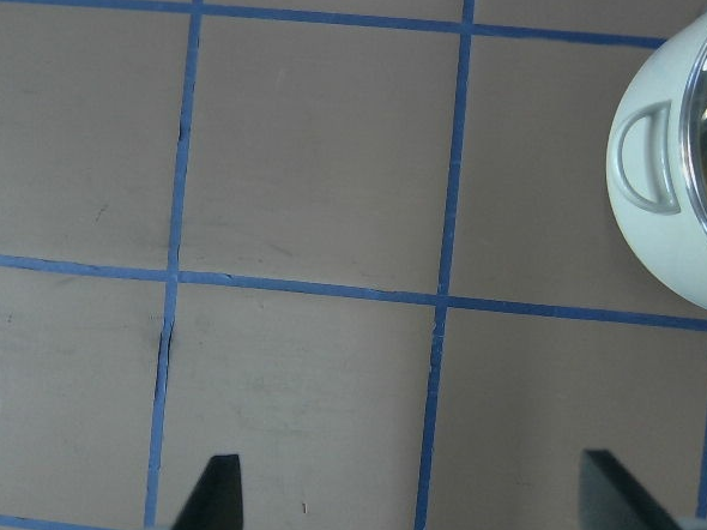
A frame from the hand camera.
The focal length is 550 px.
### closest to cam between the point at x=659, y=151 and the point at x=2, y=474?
the point at x=659, y=151

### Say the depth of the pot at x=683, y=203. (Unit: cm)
34.4 centimeters

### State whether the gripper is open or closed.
It is open.

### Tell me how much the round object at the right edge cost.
I can't tell its price from the photo.

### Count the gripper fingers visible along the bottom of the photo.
There are two gripper fingers visible.

